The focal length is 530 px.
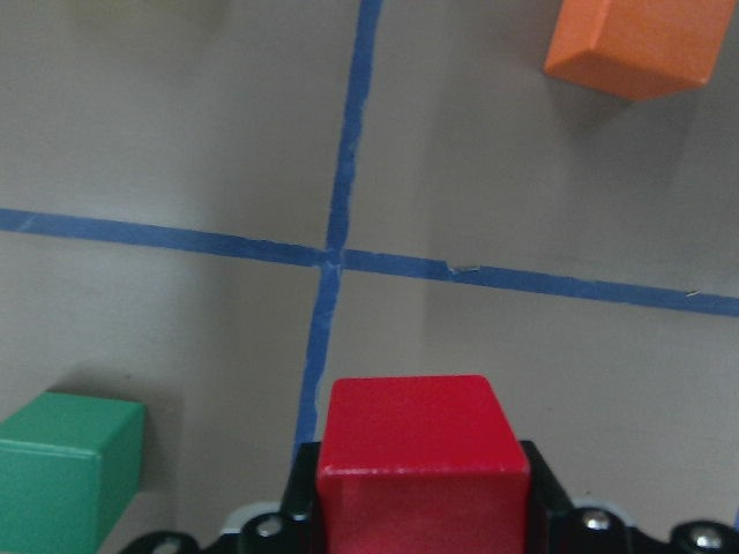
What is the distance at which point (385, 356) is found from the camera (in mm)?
234

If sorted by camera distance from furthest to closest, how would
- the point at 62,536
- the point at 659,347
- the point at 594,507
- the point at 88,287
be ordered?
the point at 659,347 → the point at 88,287 → the point at 62,536 → the point at 594,507

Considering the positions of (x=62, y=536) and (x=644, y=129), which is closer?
(x=62, y=536)

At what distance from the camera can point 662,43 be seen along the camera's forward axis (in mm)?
175

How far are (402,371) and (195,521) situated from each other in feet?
0.386

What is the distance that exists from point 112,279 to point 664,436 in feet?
0.844

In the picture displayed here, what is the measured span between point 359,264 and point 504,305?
0.066 meters

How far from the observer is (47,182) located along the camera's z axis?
0.694ft

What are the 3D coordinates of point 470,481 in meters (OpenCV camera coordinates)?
(0.022, 0.047, 0.122)

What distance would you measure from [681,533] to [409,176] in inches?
6.10

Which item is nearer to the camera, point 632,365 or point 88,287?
point 88,287

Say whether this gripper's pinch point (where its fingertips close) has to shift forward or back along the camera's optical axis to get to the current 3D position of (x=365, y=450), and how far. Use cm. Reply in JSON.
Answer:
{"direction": "back", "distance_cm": 3.3}

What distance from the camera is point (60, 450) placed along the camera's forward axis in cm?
19.4

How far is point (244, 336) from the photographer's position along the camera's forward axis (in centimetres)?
22.9

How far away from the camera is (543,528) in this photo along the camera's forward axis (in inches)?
4.72

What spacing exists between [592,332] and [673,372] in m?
0.044

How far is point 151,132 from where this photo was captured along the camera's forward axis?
0.690 ft

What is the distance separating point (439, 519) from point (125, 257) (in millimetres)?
164

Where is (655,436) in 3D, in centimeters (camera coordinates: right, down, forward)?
(13.2, 7.6, 25.0)

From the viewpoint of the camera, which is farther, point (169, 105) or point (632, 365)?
point (632, 365)

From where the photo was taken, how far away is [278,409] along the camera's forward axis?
0.774ft

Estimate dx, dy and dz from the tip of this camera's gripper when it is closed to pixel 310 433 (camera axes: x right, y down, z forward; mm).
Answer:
(-41, 12, 79)

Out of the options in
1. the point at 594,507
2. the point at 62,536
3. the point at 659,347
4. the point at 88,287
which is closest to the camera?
the point at 594,507

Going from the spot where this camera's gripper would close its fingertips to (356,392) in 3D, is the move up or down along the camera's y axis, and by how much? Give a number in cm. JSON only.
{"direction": "up", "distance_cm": 2.5}

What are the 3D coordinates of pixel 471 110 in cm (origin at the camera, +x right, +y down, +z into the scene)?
(3.9, -6.7, 21.6)

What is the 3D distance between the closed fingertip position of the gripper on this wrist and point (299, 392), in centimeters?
8.7

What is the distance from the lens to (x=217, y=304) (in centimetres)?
22.5
